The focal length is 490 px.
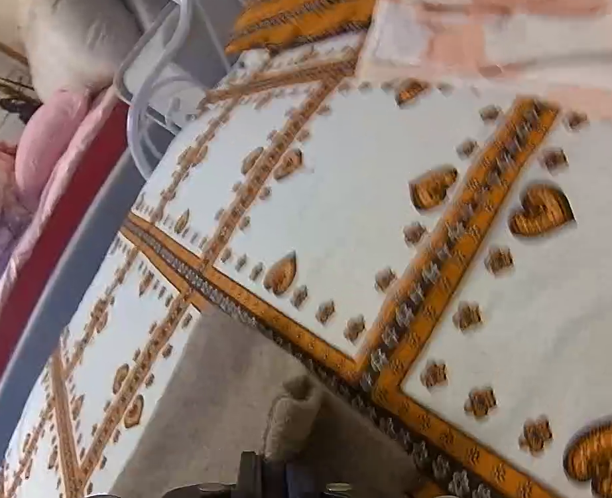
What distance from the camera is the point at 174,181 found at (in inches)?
18.81

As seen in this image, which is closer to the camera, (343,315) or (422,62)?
(343,315)

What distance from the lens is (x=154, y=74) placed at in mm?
588

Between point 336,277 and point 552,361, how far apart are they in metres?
0.106

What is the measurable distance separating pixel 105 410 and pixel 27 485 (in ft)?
0.644

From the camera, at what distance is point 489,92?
0.692 ft

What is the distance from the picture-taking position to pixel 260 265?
269 mm

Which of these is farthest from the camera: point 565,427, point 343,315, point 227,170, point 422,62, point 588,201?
point 227,170

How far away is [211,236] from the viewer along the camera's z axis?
338 mm

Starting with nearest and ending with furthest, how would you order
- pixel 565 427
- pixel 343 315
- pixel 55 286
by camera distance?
1. pixel 565 427
2. pixel 343 315
3. pixel 55 286

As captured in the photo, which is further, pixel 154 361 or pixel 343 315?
pixel 154 361

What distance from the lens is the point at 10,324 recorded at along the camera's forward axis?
94.8cm

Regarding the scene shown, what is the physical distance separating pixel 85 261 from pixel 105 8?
592mm

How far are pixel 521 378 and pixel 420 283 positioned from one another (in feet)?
0.192

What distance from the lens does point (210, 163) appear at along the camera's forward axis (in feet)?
1.381

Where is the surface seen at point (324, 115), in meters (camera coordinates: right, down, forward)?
(0.012, -0.085, 0.306)

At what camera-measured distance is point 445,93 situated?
229 mm

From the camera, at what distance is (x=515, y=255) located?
0.162m

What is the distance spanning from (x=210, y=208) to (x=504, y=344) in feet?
0.863

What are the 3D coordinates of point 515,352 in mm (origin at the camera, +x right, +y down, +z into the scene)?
(66, 30, 142)

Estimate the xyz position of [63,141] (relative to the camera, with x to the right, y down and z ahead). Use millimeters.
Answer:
(-590, -290, 1109)

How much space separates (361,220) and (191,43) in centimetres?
49.1
